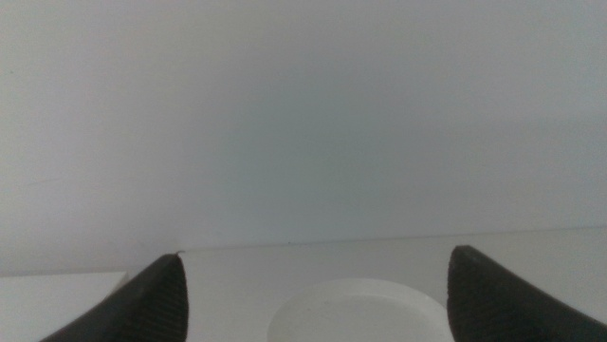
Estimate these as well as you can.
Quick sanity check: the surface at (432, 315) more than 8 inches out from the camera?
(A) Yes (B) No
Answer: A
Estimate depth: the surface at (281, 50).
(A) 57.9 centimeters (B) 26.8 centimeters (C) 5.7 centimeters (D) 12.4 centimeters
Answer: A
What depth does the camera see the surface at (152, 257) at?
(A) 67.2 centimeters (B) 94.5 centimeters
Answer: A
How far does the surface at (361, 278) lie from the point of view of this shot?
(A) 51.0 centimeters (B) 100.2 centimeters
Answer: A
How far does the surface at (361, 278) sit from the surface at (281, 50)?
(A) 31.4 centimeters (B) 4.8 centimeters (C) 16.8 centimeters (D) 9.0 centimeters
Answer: A
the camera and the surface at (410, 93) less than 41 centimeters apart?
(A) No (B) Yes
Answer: A
